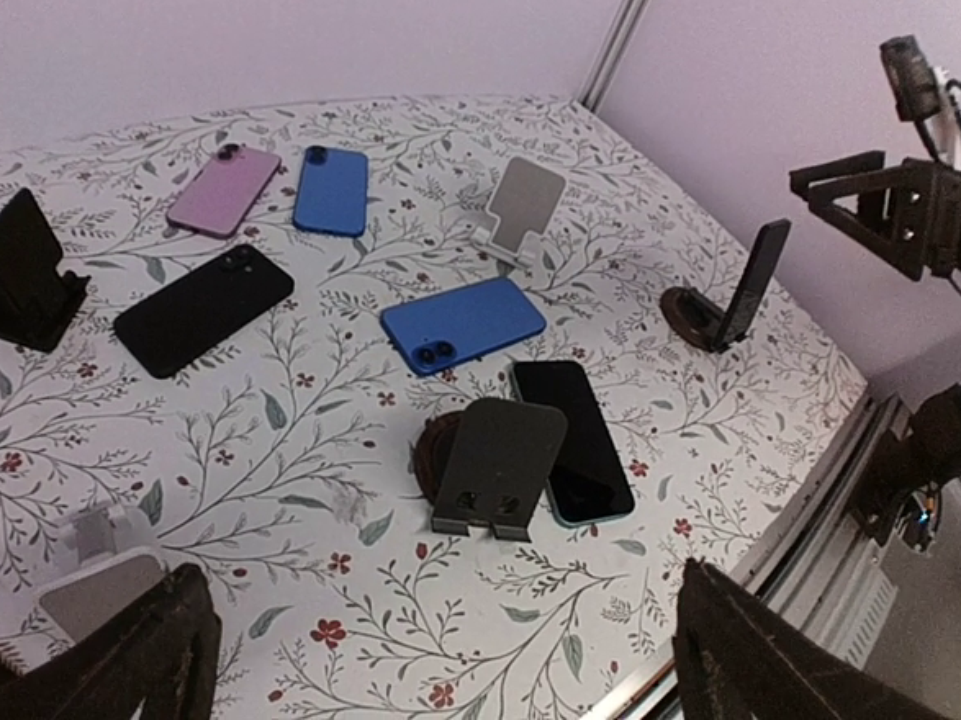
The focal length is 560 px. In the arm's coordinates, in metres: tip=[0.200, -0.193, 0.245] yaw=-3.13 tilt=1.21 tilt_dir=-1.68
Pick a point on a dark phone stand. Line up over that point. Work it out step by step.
Dark phone stand: pixel (483, 465)
Spot straight below the gripper: (317, 686)
Gap right in the picture ~ 0.085 m
Gap up in the picture ~ 0.139 m
Picture right, in the arm's axes = (cos(yaw), sin(yaw)) = (cos(-3.13), sin(-3.13)) = (-1.000, -0.012)
Picture up, in the arm's axes = (-sin(yaw), cos(yaw)) = (0.012, -1.000)
Move = gap right * picture right + gap up * picture up = 0.085 * (-1.000, -0.012) + 0.139 * (0.012, -1.000) = (-0.083, -0.140) m
New position = tip + move = (0.200, -0.193) + (-0.083, -0.140) = (0.117, -0.333) m
Length of the move = sqrt((-0.083)**2 + (-0.140)**2) = 0.163 m
Lined up already (within 0.02 m)? 0.163 >= 0.02, so no
